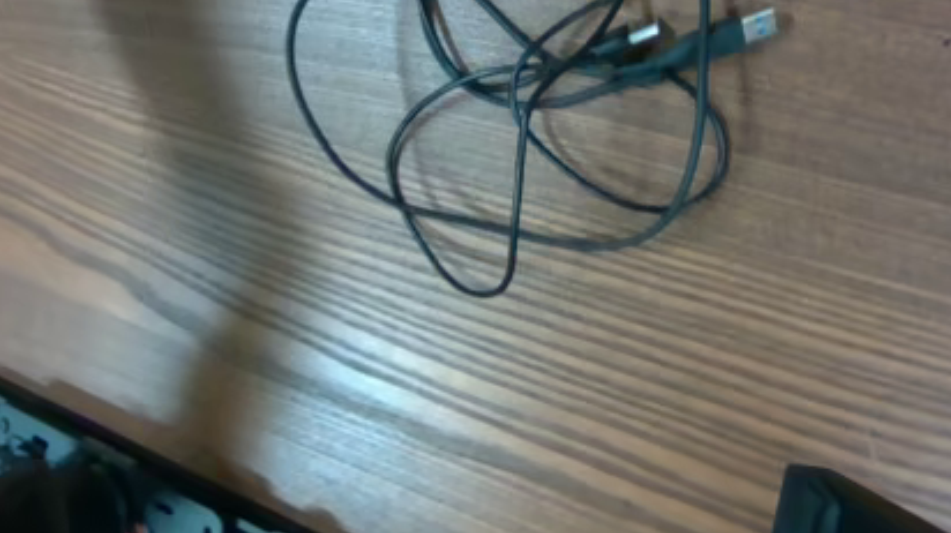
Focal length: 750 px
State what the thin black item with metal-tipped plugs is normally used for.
Connecting devices for data or power
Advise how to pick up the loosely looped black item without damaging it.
Lift it gently and avoid yanking tangled loops
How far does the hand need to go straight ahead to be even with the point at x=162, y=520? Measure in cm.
26.5
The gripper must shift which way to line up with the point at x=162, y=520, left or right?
left
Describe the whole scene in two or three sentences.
A tangled black cable with metal-tipped USB-style plugs lies on a brown, striped wood-grain surface near the top of the view. A dark-edged object with pale and black parts inside shows in the lower left corner, and a dark object pokes in at the lower right. A soft shadow and a patch of glare fall across the left side of the surface.
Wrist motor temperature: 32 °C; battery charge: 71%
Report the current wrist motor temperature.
32 °C
